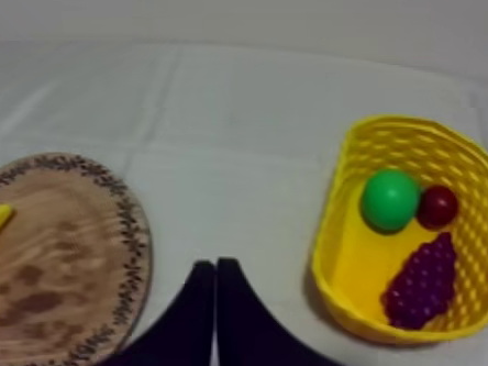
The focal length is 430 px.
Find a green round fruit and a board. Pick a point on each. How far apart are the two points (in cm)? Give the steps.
Green round fruit: pixel (390, 199), depth: about 42.5 cm
Board: pixel (64, 268), depth: about 45.9 cm
Difference in the image plane: about 36.8 cm
Depth difference = 45.9 - 42.5 = 3.4 cm
Total distance = sqrt(difference in the image plane^2 + depth difference^2) = sqrt(36.8^2 + 3.4^2) = 37.0 cm
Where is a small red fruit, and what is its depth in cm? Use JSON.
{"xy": [439, 204], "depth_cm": 43.0}
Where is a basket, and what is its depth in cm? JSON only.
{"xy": [346, 268], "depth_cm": 44.1}
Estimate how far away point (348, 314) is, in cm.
32.1
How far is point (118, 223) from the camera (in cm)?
47.7
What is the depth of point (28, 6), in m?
0.632
